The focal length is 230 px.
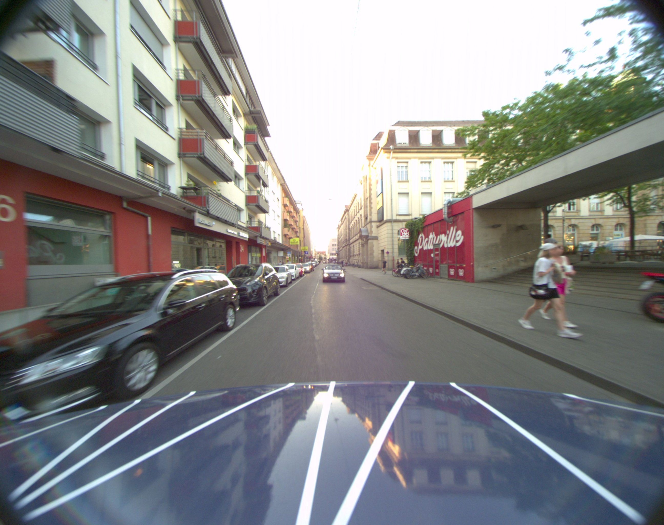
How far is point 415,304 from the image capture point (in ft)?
28.2

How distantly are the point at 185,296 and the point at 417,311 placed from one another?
21.5 ft

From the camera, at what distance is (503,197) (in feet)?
35.6

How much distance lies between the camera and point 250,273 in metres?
11.4

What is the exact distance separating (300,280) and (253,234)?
5.61 m

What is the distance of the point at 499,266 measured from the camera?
13118 mm

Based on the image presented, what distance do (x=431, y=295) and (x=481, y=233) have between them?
5766 mm

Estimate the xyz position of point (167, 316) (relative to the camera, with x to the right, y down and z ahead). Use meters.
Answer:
(-2.41, 0.75, 3.40)

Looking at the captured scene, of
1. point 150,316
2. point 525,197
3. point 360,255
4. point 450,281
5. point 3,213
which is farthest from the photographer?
point 360,255

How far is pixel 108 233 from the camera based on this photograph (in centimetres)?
779

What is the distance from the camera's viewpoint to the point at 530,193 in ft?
31.9

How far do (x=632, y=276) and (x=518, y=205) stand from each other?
19.0 ft

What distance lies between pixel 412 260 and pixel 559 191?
477 inches

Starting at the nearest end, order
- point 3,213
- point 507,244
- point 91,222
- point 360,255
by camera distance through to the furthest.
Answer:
point 3,213 < point 91,222 < point 507,244 < point 360,255

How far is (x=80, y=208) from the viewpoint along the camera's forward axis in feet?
22.3

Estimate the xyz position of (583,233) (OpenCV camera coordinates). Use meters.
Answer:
(36.92, -4.65, 34.38)

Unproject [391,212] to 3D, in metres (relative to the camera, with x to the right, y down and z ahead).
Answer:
(8.38, -7.57, 33.46)

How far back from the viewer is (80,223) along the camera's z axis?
7136 mm

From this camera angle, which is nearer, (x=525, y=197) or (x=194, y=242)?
(x=525, y=197)

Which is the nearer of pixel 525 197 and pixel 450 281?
pixel 525 197

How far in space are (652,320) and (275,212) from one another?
118 feet

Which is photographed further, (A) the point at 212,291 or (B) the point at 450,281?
(B) the point at 450,281

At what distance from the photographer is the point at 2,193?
5.14 m
